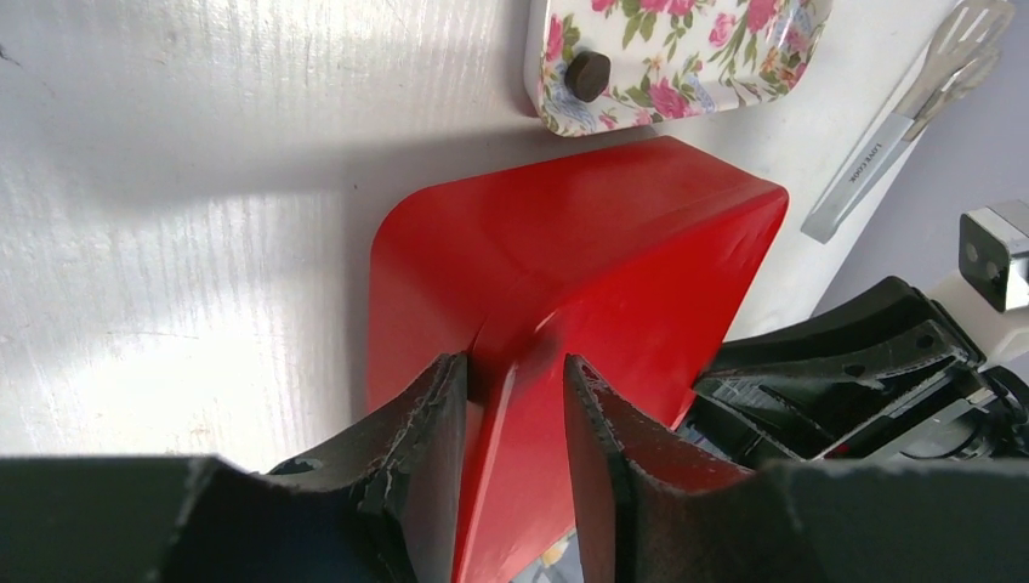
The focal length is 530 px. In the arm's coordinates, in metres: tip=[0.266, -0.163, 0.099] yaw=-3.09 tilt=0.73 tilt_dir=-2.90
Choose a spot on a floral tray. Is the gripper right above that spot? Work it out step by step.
Floral tray: pixel (709, 55)
Spot straight below the gripper: (516, 362)
Gap right in the picture ≈ 0.189 m
Gap up in the picture ≈ 0.023 m
Picture right, in the arm's axes = (cos(yaw), sin(yaw)) = (cos(-3.09), sin(-3.09)) = (-0.999, -0.052)
Picture up, in the arm's axes = (-sin(yaw), cos(yaw)) = (0.052, -0.999)
Move = gap right * picture right + gap up * picture up = 0.189 * (-0.999, -0.052) + 0.023 * (0.052, -0.999) = (-0.188, -0.033) m
Goal = tip + move = (0.266, -0.163) + (-0.188, -0.033) = (0.078, -0.196) m
Length of the move = sqrt((-0.188)^2 + (-0.033)^2) = 0.191 m
Lined up (within 0.02 m)? 0.191 >= 0.02, so no
